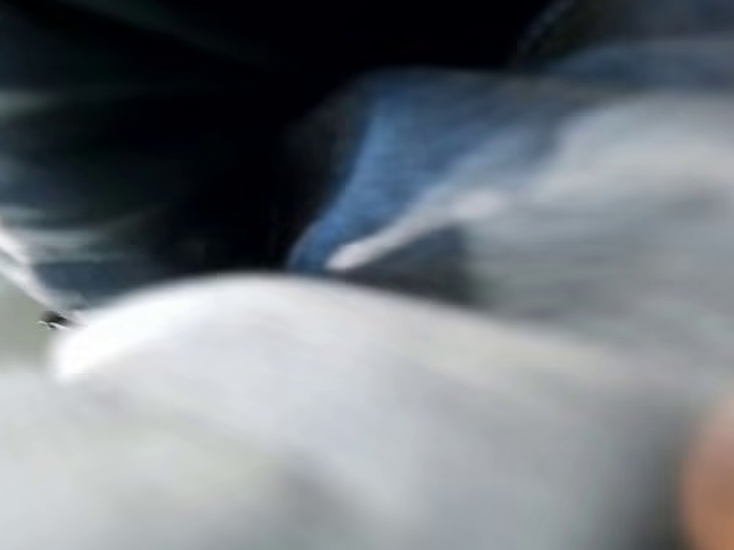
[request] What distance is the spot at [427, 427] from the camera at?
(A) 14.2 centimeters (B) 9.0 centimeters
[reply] B
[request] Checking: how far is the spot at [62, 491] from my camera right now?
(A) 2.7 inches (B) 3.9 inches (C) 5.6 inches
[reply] A
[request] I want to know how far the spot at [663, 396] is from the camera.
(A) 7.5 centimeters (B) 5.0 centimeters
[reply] A
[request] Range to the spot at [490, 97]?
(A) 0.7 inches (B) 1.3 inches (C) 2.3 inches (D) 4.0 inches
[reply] C
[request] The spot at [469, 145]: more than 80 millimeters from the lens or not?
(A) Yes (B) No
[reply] B
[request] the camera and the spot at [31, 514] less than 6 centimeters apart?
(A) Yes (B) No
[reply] B
